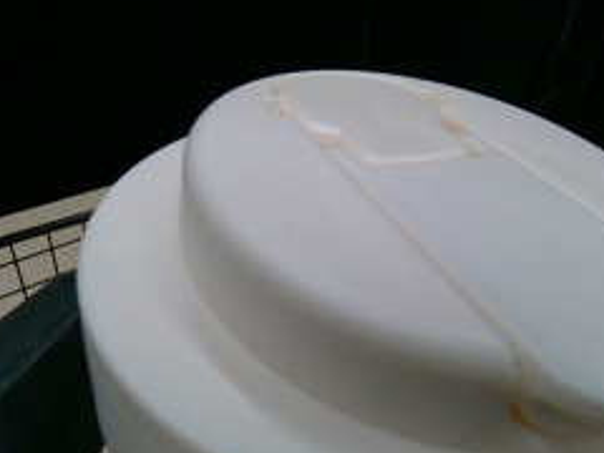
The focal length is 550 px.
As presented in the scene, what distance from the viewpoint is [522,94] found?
138.2 cm

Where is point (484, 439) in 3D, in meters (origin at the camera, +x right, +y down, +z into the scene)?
(0.018, 0.021, 0.053)

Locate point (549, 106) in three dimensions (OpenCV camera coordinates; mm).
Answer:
(781, -377, 1692)

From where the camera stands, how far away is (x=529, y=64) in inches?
52.77

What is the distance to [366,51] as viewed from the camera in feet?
4.722

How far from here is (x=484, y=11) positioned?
1354 mm

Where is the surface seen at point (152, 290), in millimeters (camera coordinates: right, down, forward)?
(-18, 8, 66)

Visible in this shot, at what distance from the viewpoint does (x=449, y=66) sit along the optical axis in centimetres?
146.8

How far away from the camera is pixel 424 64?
1.508 metres

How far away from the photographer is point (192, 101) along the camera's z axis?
1278 millimetres

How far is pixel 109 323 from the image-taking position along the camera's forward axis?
6.3cm

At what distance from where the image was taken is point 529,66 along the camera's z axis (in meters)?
1.342
